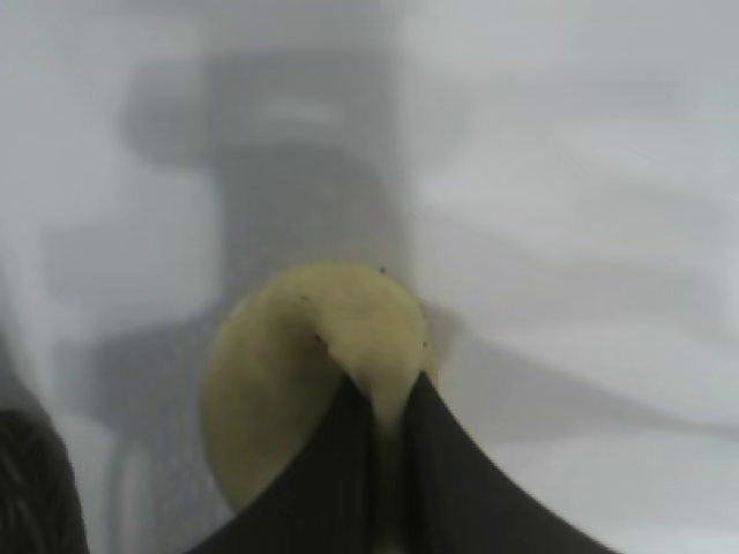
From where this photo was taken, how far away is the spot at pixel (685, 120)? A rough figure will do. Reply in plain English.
It's about 125 millimetres away.

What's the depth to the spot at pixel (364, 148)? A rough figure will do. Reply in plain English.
Its depth is about 144 millimetres.

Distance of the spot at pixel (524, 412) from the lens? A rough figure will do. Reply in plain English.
Somewhere near 136 millimetres.

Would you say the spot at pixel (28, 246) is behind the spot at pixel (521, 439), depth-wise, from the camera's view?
yes

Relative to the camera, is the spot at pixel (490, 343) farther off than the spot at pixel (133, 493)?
no

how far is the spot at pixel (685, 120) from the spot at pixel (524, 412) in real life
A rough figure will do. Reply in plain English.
Just about 72 millimetres.

